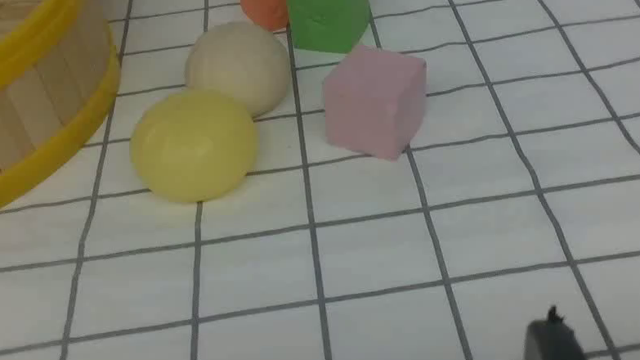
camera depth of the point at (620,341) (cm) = 24.6
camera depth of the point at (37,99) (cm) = 33.9
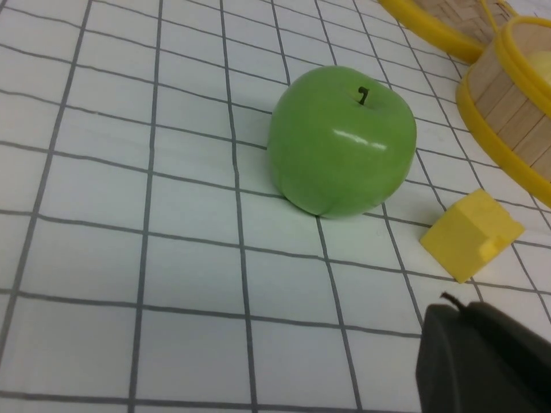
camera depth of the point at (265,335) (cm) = 22.2
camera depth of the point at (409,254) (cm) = 29.8
